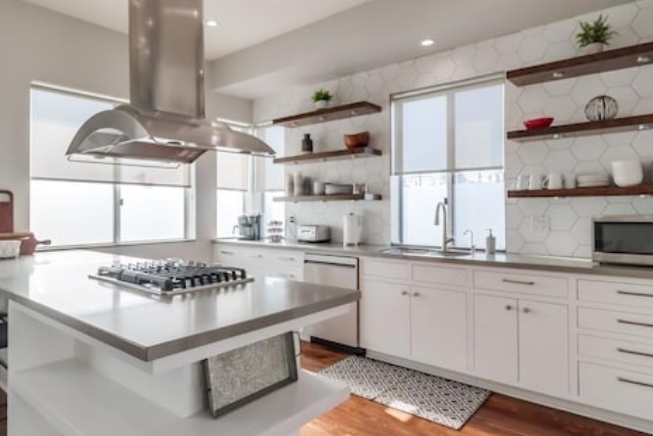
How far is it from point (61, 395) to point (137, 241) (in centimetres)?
277

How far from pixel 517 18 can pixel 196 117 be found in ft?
8.08

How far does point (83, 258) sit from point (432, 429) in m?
2.68

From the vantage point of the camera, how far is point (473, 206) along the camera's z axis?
377cm

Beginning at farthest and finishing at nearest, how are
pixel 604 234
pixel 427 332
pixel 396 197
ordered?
pixel 396 197, pixel 427 332, pixel 604 234

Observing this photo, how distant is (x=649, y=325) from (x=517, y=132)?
1.45 metres

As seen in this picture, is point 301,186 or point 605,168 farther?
point 301,186

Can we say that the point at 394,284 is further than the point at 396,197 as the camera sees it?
No

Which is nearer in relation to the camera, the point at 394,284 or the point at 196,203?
the point at 394,284

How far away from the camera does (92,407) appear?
62.5 inches

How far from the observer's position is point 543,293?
281 centimetres

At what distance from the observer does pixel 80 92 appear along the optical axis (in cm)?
371

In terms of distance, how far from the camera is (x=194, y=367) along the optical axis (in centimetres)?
151

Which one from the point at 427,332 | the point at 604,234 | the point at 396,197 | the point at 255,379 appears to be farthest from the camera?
the point at 396,197

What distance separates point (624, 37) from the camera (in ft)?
9.82

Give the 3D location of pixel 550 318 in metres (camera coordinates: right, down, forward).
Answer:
(1.40, 0.63, 2.78)

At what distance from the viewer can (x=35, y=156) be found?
3.50 meters

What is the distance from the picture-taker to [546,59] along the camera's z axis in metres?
3.28

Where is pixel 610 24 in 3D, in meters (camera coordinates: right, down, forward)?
(1.94, -1.34, 3.03)

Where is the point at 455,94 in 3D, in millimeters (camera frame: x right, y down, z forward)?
(1139, -1104, 3849)

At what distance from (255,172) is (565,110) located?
3.50 metres

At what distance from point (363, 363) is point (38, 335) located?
243 centimetres

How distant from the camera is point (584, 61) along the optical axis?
286cm
